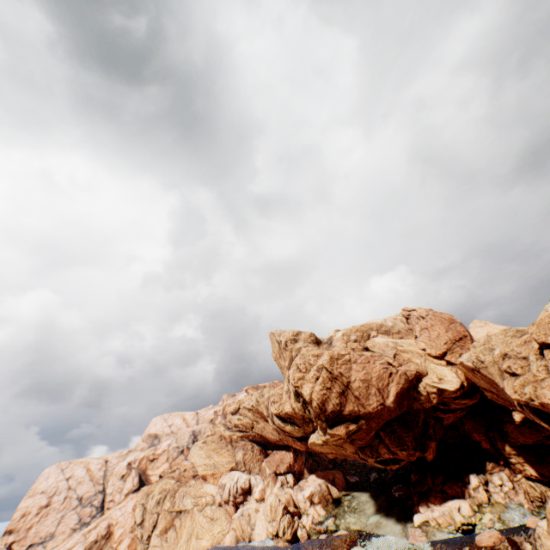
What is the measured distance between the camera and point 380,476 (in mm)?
74938

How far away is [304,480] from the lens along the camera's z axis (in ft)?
245

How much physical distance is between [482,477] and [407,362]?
83.8 feet

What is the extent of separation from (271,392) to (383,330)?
36.1 metres

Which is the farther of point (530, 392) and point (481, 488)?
point (481, 488)

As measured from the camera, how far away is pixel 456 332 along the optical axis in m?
59.8

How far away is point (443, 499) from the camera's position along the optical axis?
5347cm

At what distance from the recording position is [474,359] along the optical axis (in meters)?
44.4

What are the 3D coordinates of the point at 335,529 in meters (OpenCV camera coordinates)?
(13.32, 56.03, 60.47)

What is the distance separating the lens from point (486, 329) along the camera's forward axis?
232ft

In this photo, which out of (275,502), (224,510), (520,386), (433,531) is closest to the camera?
(520,386)

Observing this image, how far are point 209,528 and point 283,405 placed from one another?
3727 cm

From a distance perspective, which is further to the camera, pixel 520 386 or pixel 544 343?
pixel 520 386

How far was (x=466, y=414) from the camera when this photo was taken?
62062mm

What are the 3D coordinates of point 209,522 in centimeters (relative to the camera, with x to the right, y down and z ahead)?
(-1754, 6615, 7338)

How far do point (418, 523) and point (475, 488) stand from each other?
13011 mm

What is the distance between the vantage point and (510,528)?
45.4 meters

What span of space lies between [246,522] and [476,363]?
65413 millimetres

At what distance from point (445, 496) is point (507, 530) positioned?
9.97 m

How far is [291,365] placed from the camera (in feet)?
203

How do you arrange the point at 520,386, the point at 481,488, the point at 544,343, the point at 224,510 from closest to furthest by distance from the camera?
the point at 544,343
the point at 520,386
the point at 481,488
the point at 224,510

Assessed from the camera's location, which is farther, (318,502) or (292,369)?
(318,502)

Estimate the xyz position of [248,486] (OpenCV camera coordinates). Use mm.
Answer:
(-7363, 59507, 77250)
